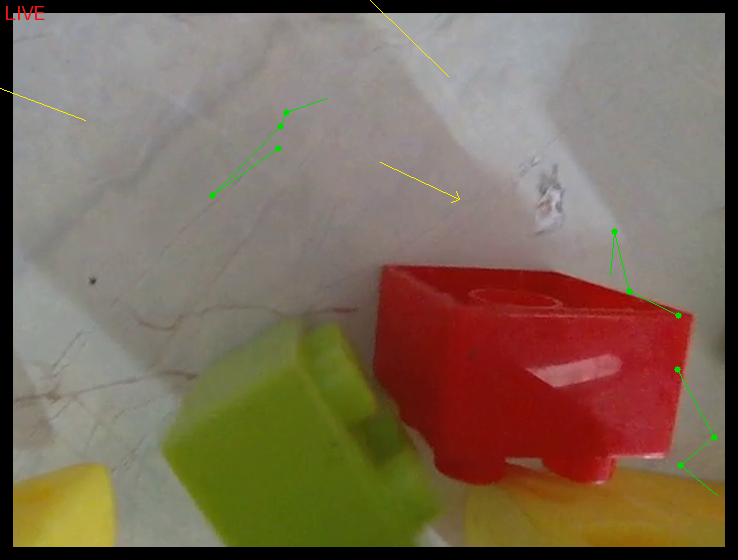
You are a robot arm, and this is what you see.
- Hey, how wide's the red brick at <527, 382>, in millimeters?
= 42
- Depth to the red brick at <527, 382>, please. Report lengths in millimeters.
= 72
